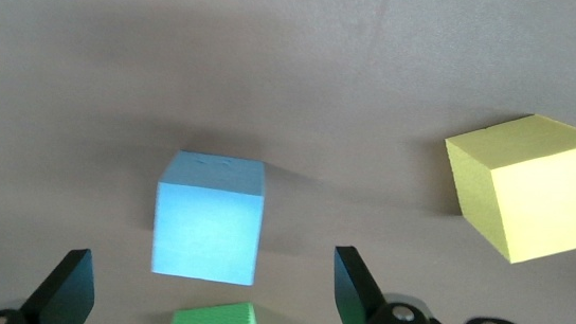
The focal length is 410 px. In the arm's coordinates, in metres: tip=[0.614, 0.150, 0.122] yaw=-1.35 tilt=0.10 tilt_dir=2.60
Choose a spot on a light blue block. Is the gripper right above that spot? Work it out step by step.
Light blue block: pixel (211, 194)
Where the gripper would land: (231, 179)
Error right in the picture ~ -0.010 m
Error up in the picture ~ -0.004 m
Picture right, in the arm's axes = (cos(yaw), sin(yaw)) = (cos(-1.35), sin(-1.35)) = (0.219, -0.976)
Picture up, in the arm's axes = (-sin(yaw), cos(yaw)) = (0.976, 0.219)
Move = error right * picture right + error up * picture up = -0.010 * (0.219, -0.976) + (-0.004) * (0.976, 0.219) = (-0.006, 0.009) m
New position = tip + move = (0.614, 0.150) + (-0.006, 0.009) = (0.608, 0.159) m
Length of the move = sqrt((-0.006)**2 + 0.009**2) = 0.011 m
Lined up (within 0.02 m)? 0.011 < 0.02, so yes
